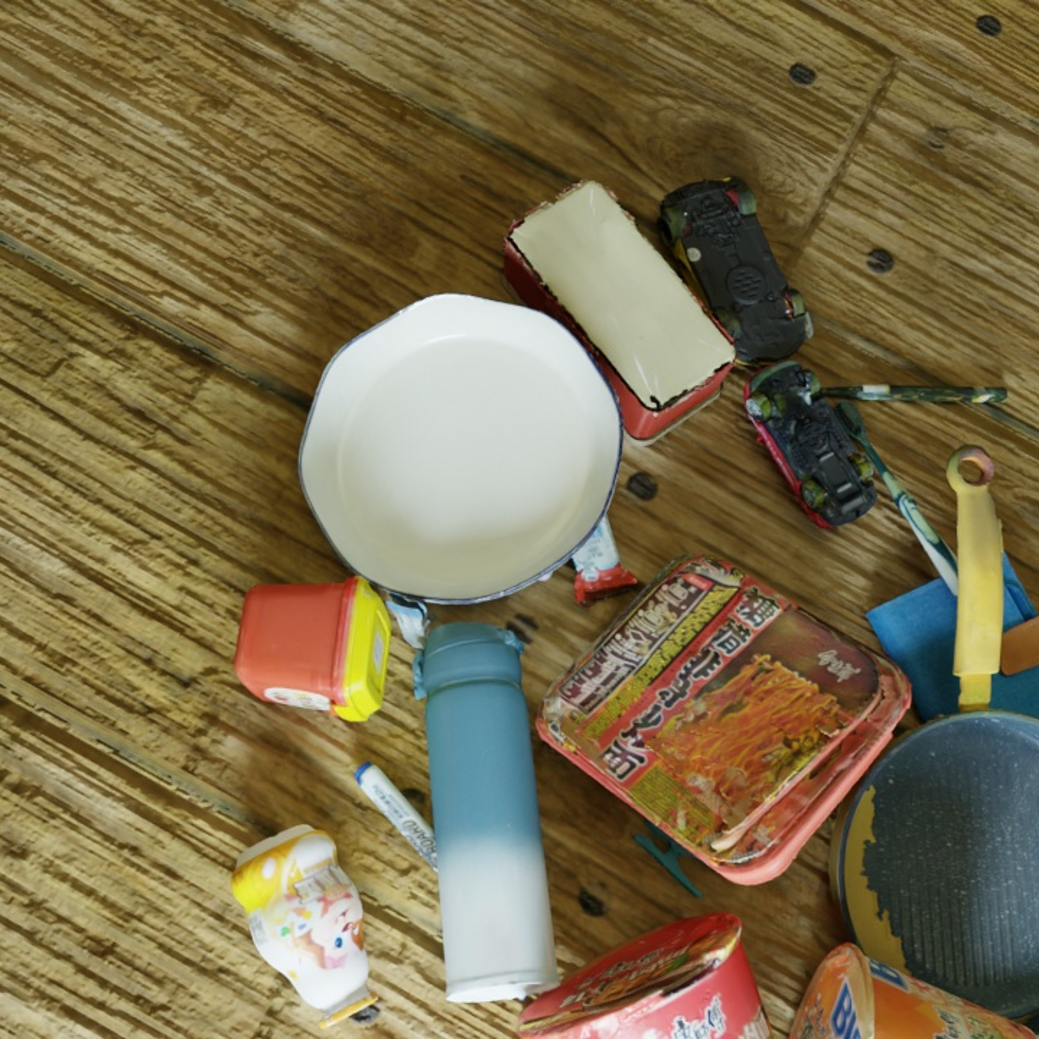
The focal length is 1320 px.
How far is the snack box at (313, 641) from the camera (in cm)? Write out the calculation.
Opposite edges: (236, 646), (389, 646)
True size across the view ~ 9.2 cm
Apparent size = 389 - 236 = 153 px
Depth = focal length * true size / apparent size = 1320 * 9.2 / 153 = 79.4 cm
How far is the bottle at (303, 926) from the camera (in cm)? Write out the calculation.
Opposite edges: (267, 837), (349, 1016)
True size across the view ~ 11.3 cm
Apparent size = sqrt((349 - 267)**2 + (1016 - 837)**2) = 197 px
Depth = focal length * true size / apparent size = 1320 * 11.3 / 197 = 75.7 cm
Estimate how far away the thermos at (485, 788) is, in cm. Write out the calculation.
Opposite edges: (464, 621), (504, 1001)
True size across the view ~ 22.6 cm
Apparent size = sqrt((504 - 464)**2 + (1001 - 621)**2) = 382 px
Depth = focal length * true size / apparent size = 1320 * 22.6 / 382 = 78.1 cm
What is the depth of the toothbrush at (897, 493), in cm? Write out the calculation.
Opposite edges: (841, 400), (957, 584)
True size across the view ~ 14.7 cm
Apparent size = sqrt((957 - 841)**2 + (584 - 400)**2) = 218 px
Depth = focal length * true size / apparent size = 1320 * 14.7 / 218 = 89.0 cm
